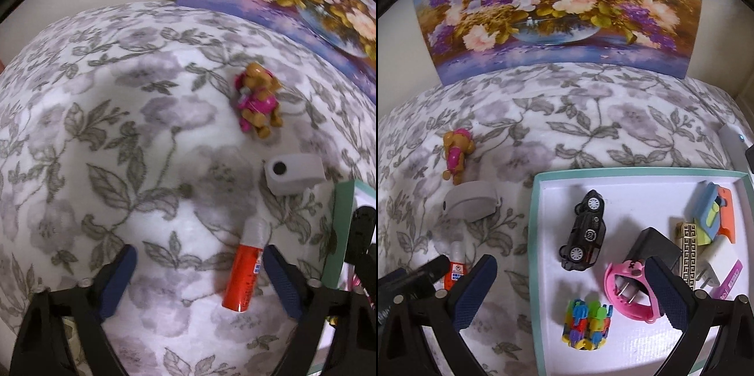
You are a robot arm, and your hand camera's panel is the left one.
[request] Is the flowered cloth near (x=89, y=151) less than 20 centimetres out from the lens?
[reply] yes
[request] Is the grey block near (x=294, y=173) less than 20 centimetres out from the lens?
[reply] yes
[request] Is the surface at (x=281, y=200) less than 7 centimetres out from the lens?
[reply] no
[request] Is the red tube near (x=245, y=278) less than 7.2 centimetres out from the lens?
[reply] no
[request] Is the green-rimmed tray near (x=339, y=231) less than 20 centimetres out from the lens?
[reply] yes
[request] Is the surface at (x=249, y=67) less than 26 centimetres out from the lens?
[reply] yes
